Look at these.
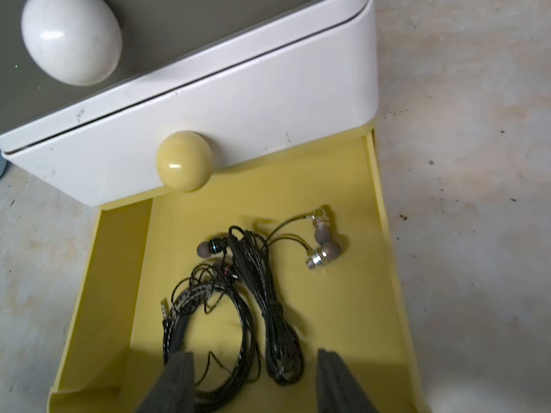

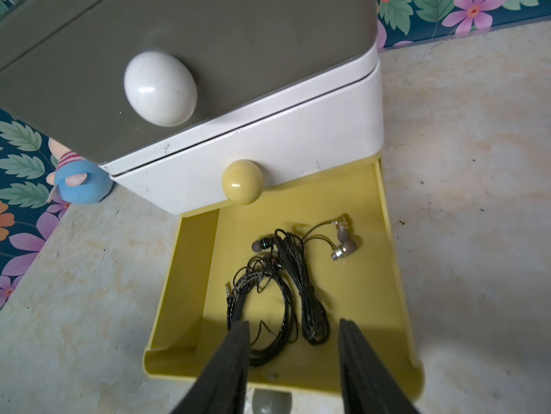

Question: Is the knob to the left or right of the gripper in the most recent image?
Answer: left

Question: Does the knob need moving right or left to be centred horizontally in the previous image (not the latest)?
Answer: right

